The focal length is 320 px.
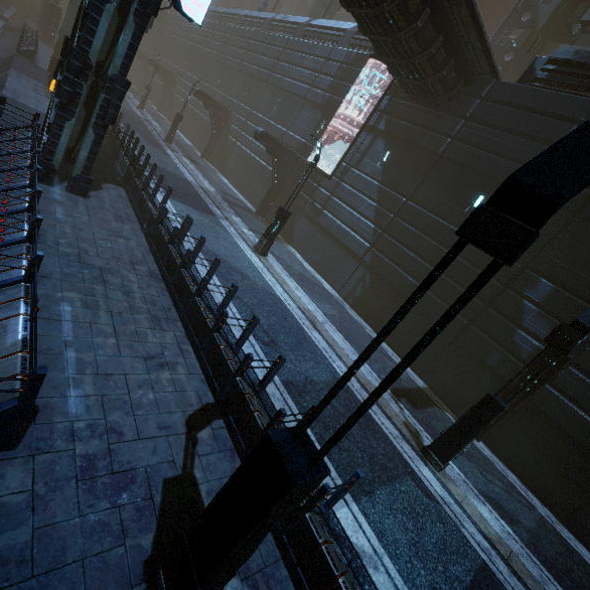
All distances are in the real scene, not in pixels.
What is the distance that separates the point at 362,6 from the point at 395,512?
15791 millimetres

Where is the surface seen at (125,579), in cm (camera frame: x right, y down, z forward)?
(-180, 300, 342)

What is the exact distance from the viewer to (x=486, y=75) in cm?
1456

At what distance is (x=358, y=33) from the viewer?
68.1ft

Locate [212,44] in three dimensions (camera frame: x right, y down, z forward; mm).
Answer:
(-9034, -27414, 34416)

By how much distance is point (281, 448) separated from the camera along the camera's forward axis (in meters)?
2.67

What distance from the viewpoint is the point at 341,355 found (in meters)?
11.3

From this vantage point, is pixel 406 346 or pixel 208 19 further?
pixel 208 19

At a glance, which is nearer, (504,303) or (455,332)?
(504,303)

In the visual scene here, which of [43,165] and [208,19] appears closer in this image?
[43,165]

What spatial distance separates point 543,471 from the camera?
36.6 ft

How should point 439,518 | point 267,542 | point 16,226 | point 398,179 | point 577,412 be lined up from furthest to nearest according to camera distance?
1. point 398,179
2. point 577,412
3. point 439,518
4. point 16,226
5. point 267,542

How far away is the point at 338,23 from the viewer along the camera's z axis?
2262 centimetres

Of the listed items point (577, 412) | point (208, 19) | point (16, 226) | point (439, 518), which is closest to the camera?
point (16, 226)

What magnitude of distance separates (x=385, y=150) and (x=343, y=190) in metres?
2.98

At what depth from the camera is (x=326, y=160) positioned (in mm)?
19961

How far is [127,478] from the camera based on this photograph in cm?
420

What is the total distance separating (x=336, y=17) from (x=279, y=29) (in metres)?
18.0

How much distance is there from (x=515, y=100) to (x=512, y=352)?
10.3 m

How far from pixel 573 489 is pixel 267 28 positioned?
36806 mm

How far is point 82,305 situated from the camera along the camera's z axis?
6.16m

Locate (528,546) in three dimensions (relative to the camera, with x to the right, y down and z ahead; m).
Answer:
(5.85, 6.31, 8.43)

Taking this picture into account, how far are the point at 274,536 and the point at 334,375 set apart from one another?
549cm
